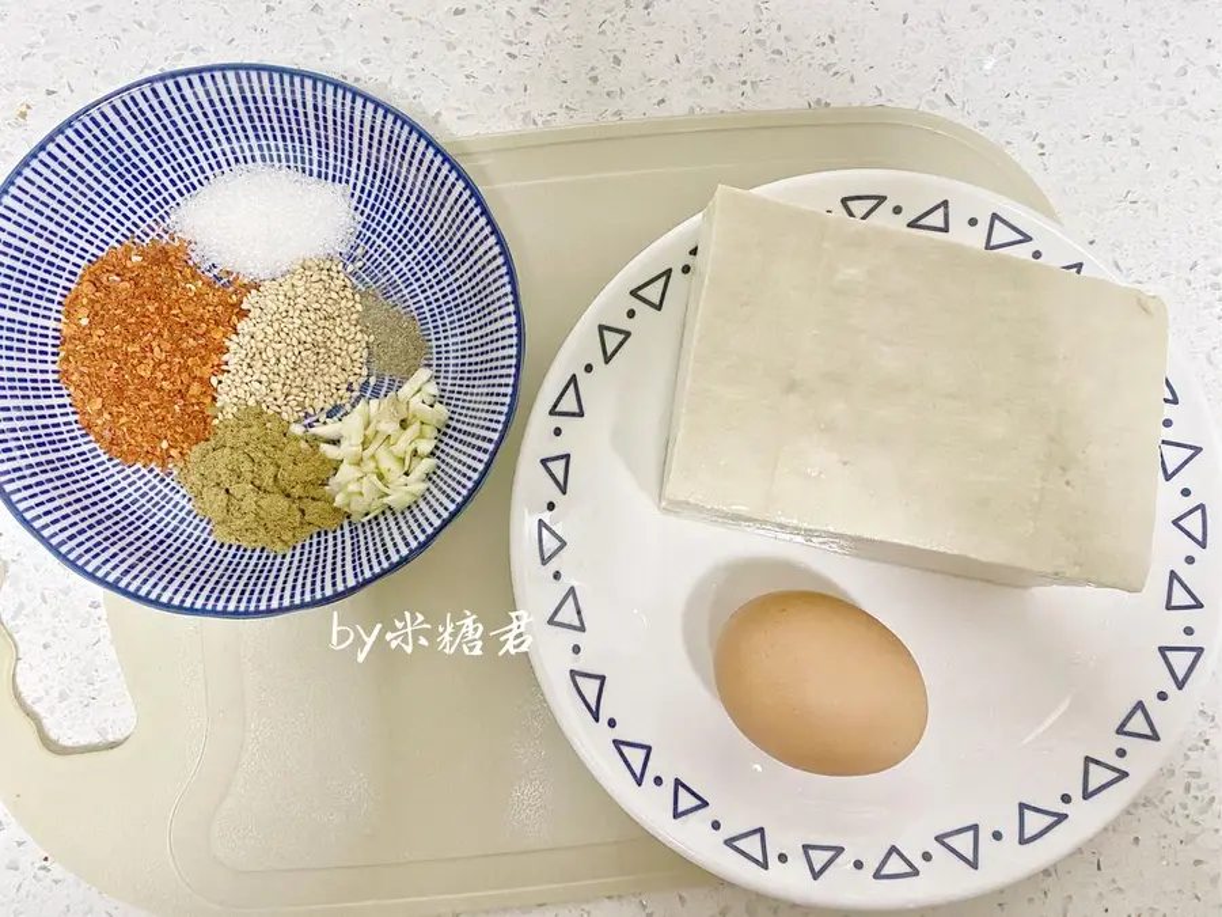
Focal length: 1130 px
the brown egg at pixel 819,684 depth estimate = 0.269 m.
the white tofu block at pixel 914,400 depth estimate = 0.261 m.
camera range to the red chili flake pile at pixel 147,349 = 0.315 m.
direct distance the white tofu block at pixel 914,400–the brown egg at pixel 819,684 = 0.071 m.
